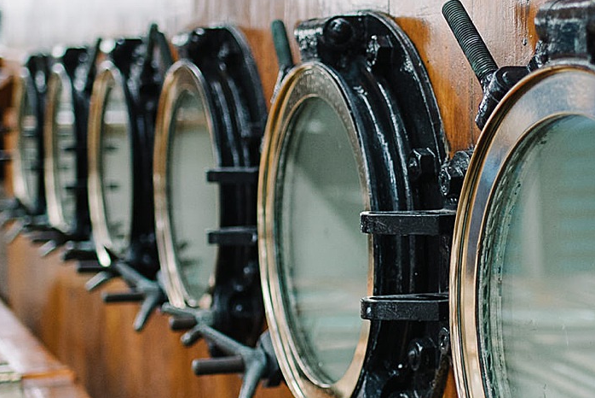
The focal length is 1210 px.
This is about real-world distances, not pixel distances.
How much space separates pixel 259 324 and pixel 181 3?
89 centimetres

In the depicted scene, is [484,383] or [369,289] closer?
[484,383]

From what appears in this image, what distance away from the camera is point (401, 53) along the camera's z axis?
1787mm

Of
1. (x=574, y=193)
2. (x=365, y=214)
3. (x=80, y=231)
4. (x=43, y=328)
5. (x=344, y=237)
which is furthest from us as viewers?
(x=43, y=328)

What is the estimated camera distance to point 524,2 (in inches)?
57.7

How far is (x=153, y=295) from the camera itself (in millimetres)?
3070

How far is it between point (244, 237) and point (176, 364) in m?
0.92

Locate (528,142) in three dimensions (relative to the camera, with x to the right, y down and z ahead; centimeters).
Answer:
(26, -6, 134)

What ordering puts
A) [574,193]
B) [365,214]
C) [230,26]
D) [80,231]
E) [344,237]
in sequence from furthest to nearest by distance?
1. [80,231]
2. [230,26]
3. [344,237]
4. [365,214]
5. [574,193]

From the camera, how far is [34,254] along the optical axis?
5403mm

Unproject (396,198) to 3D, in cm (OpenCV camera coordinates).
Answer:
(14, 0, 174)

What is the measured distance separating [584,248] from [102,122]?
250 centimetres

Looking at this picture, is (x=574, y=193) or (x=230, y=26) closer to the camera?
(x=574, y=193)

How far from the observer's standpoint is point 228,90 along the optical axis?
99.7 inches

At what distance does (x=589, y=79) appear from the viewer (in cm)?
118

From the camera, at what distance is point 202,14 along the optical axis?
284 centimetres

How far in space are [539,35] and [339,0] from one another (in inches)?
32.7

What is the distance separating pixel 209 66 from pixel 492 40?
3.85ft

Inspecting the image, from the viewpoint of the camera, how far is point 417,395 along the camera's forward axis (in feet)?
5.74

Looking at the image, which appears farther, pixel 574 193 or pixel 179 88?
pixel 179 88

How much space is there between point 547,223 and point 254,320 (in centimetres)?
124

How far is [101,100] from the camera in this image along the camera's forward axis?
3.58 m

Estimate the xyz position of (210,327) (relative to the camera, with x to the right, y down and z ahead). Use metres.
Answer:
(-0.18, 0.27, 2.56)
